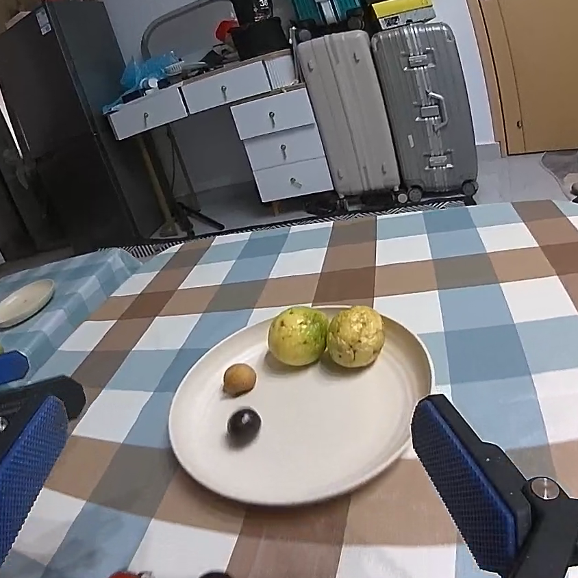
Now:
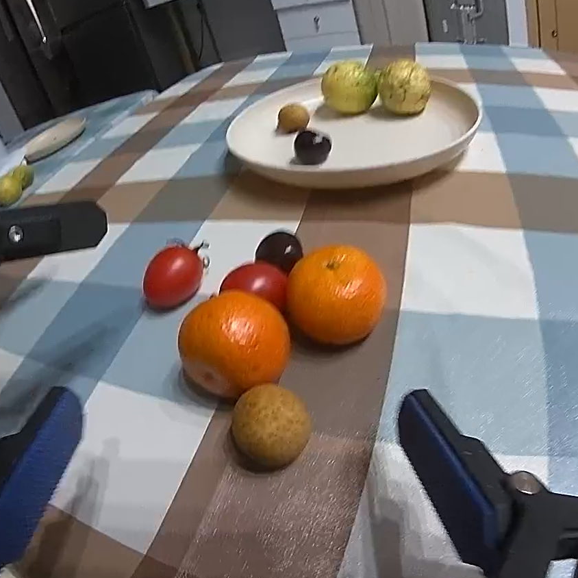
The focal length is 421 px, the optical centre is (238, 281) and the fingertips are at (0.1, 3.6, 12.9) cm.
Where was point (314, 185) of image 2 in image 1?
[252, 502]
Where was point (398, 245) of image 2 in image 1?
[327, 574]
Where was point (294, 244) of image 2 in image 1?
out of view
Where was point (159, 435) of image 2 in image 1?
out of view
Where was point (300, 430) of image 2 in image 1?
out of view
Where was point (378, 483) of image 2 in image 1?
out of view
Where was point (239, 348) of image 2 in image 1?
out of view
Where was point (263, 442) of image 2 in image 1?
out of view
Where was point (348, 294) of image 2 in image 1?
out of view
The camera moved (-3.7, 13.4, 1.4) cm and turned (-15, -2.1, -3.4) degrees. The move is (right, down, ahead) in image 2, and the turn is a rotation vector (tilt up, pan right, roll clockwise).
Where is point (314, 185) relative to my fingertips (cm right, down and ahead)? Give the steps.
Same point in image 1: (252, 502)
Lens distortion: too large to triangulate
Depth ≈ 25.7 cm
Right of the camera ≈ 4.8 cm
Down from the camera ≈ -6.1 cm
Offset = (right, down, depth) - fingertips = (4.8, -6.1, 25.7) - (0.1, 3.6, 12.9) = (4.7, -9.7, 12.8) cm
If I closed now, would that point be between the fingertips? no
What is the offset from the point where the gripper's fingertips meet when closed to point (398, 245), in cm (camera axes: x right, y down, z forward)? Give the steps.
Same point in image 1: (327, 574)
Lens distortion: too large to triangulate
Depth ≈ 21.6 cm
Right of the camera ≈ 8.7 cm
Down from the camera ≈ -2.0 cm
Offset = (right, down, depth) - fingertips = (8.7, -2.0, 21.6) - (0.1, 3.6, 12.9) = (8.6, -5.6, 8.7) cm
If I closed now, would that point be between the fingertips? no
